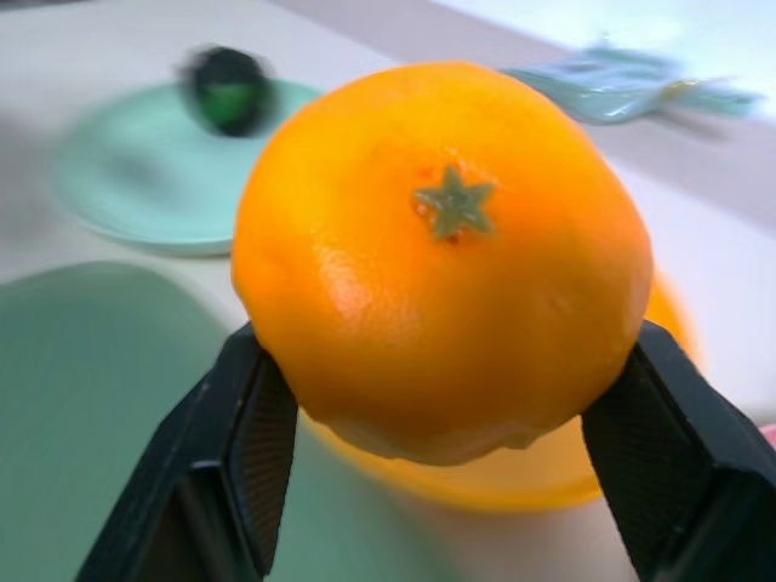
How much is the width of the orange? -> approx. 5.7 cm
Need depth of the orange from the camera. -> approx. 6.1 cm
